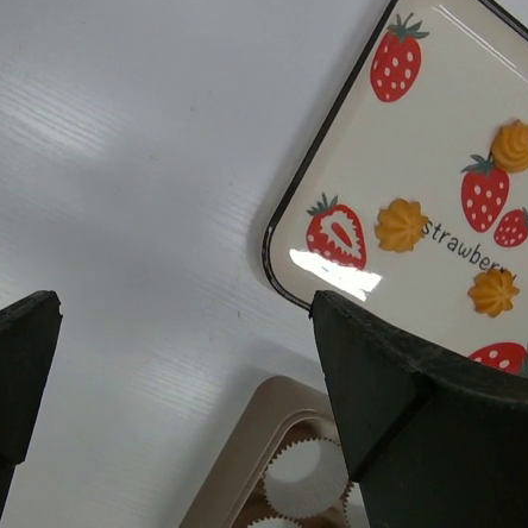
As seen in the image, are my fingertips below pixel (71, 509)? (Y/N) N.
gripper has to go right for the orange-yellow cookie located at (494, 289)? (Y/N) Y.
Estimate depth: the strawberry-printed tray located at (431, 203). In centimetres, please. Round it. 37
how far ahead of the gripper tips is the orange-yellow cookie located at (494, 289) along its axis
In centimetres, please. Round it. 14
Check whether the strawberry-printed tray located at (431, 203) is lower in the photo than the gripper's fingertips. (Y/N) N.
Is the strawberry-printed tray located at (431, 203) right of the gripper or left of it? right
